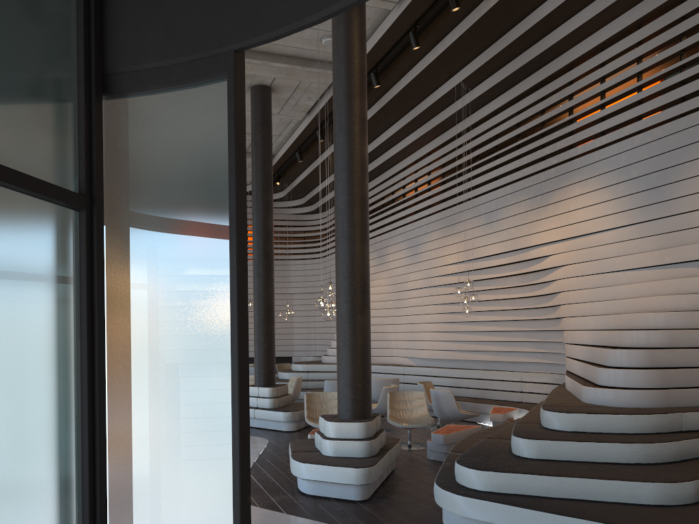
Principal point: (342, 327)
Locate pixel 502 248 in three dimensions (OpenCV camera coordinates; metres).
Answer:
(2.57, -1.27, 9.65)

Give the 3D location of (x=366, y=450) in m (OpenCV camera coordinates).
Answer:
(0.24, 1.26, 6.13)

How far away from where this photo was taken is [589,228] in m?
7.85

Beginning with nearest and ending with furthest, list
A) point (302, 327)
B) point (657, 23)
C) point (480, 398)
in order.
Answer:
point (657, 23), point (480, 398), point (302, 327)

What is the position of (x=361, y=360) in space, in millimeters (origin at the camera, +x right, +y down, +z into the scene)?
(201, 356, 6385)

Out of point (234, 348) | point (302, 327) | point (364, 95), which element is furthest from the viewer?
point (302, 327)

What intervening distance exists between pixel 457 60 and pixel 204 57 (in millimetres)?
8414

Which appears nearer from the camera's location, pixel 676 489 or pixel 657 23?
pixel 676 489

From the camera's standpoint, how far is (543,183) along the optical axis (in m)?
8.69

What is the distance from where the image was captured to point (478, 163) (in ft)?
34.0

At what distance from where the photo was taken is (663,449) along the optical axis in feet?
15.7

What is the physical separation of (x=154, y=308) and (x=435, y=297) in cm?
1030

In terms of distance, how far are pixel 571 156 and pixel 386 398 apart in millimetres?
4447

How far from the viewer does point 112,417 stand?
1.88 m

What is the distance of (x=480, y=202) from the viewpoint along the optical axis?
33.6 ft

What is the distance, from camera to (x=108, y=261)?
1.89 metres

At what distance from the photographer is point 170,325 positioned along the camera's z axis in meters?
1.83

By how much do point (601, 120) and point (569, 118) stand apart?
0.56 m

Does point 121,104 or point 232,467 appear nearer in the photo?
point 232,467

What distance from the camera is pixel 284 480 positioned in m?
6.70

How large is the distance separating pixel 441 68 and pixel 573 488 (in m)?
7.29

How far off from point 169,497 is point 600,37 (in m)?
8.01

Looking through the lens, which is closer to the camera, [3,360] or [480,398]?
[3,360]
